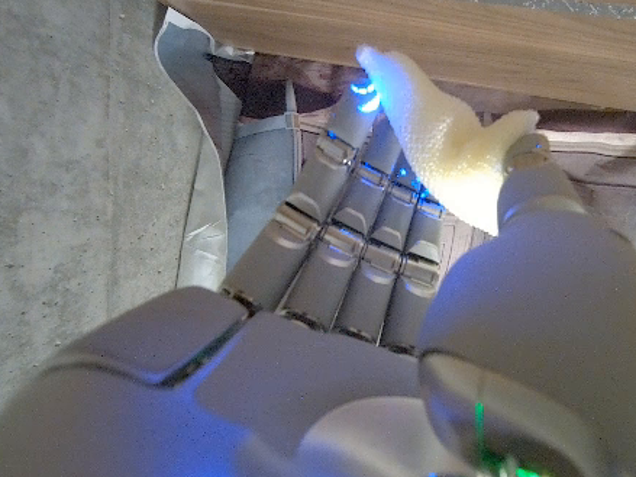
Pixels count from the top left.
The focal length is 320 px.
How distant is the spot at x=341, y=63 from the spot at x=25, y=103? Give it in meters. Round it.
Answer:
0.40 m
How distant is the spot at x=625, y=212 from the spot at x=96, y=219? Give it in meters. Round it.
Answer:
0.83 m
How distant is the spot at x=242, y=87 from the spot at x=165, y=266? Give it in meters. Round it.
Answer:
0.34 m
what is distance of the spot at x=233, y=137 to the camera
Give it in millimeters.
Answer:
636 mm
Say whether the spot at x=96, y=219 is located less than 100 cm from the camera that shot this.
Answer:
yes
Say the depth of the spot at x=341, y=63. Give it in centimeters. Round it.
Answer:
56 cm
